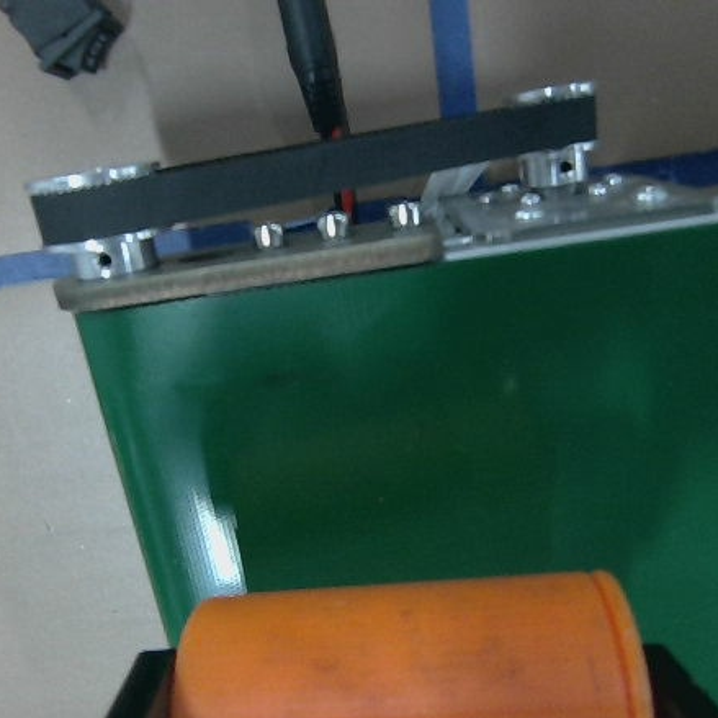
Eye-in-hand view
The gap between the jaw tips and the plain orange cylinder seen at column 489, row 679 is about 4 centimetres.
